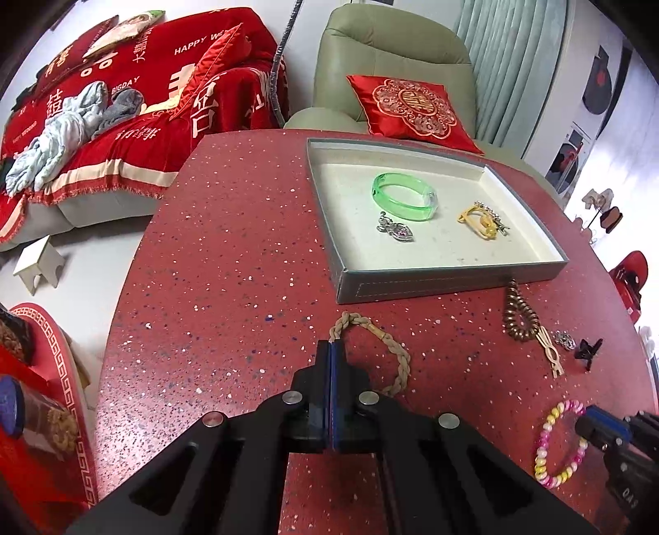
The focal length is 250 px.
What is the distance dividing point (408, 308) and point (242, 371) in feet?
0.41

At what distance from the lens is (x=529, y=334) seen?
0.17 m

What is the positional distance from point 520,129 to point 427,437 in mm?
1312

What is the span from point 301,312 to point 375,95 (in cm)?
85.0

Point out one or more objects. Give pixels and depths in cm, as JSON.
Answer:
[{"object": "tray", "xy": [433, 284], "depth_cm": 17.6}, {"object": "red table", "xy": [231, 288], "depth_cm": 17.6}]

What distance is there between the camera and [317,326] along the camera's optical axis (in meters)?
0.17

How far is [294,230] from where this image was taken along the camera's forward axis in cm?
22.0

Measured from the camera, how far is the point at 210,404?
126 mm

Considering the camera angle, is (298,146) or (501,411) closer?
(501,411)

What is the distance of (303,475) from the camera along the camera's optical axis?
108mm

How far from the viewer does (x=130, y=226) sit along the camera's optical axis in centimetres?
90.9

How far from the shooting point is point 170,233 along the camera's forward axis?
7.96 inches

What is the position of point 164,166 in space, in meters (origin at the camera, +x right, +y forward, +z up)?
(-0.526, 0.610, 0.360)

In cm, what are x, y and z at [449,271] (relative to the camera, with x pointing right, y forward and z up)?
(8.2, 16.4, 0.7)

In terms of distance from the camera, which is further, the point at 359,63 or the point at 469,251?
the point at 359,63

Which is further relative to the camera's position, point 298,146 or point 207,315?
point 298,146

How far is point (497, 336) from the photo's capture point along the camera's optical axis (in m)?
0.18

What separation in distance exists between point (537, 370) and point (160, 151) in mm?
958
